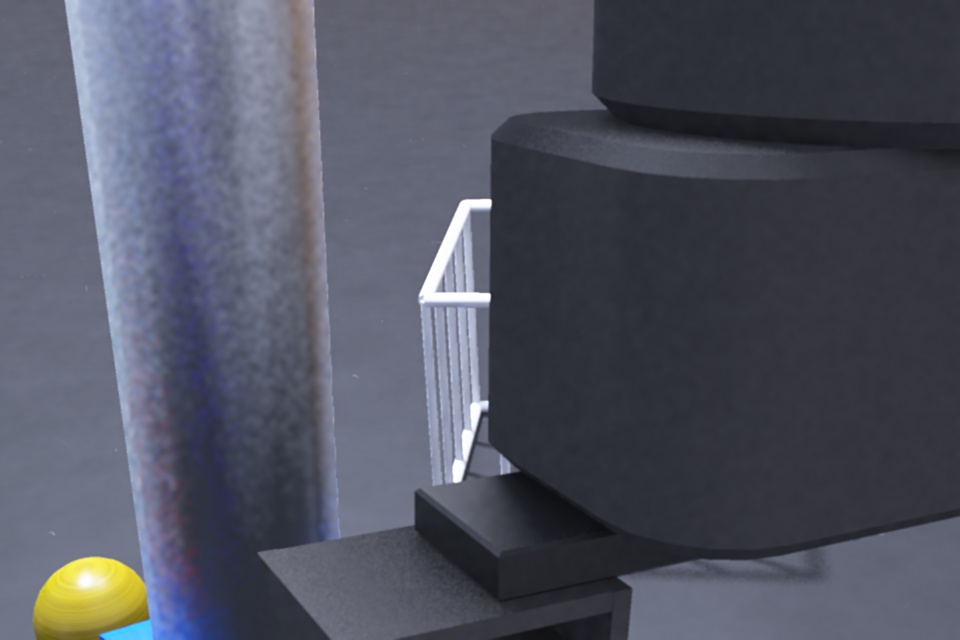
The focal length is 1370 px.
Which one is more in the foreground, the surface at <464, 461> or the surface at <853, 49>? Tell me briefly.
=> It looks like the surface at <853, 49> is nearer.
Order the surface at <323, 135> and the surface at <157, 114> by distance to the camera: which is closest? Tell me briefly.
=> The nearer one is the surface at <157, 114>.
How far from the camera would you say the surface at <481, 343> is? Tell me briefly.
=> 122.2 cm or so.
